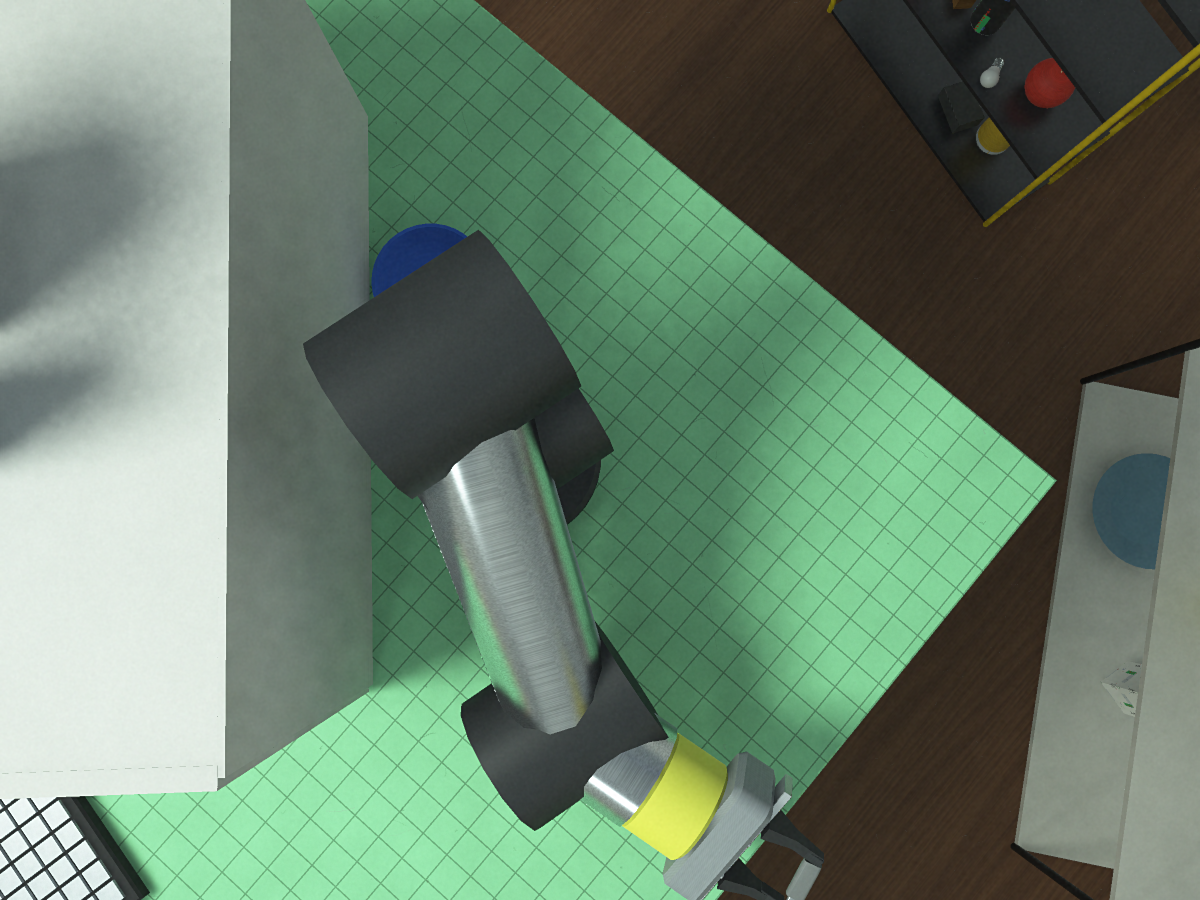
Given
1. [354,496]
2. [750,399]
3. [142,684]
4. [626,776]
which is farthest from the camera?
[750,399]

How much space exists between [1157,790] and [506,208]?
1262 mm

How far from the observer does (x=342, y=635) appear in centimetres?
65.1

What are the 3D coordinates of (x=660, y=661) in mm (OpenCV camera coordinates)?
(50, 174, 735)

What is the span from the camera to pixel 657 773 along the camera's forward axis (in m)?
0.60

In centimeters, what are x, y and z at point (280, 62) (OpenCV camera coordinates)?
(-20.0, -24.2, 56.0)

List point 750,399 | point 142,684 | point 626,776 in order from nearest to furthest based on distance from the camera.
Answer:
point 142,684 < point 626,776 < point 750,399

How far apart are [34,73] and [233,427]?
22.0 cm

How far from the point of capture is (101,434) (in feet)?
1.50

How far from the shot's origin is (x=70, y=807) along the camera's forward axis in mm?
708

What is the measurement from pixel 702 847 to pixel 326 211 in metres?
0.52

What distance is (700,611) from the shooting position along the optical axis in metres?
0.74

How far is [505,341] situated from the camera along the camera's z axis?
45.0cm

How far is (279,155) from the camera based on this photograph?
55.2 centimetres

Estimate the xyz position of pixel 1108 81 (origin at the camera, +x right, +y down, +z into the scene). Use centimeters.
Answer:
(74.3, -53.9, 130.9)

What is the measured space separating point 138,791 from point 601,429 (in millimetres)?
305

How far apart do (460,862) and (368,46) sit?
0.70m

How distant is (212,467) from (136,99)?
0.20 meters

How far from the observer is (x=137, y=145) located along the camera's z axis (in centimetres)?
47.5

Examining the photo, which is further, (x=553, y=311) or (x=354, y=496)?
(x=553, y=311)

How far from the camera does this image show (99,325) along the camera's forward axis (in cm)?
46.5
